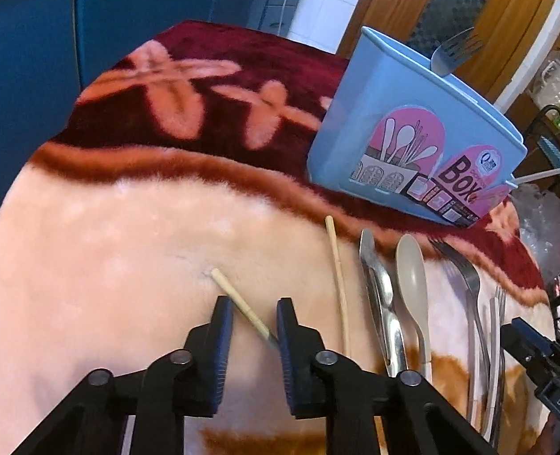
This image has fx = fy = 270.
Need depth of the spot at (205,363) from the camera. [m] approx. 0.07 m
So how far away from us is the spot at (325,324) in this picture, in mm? approx. 132 mm
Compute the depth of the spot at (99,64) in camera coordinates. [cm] approx. 44 cm
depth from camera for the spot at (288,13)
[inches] approx. 43 in
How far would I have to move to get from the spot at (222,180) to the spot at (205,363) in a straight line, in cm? approx. 11 cm
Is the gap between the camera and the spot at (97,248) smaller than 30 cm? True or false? true
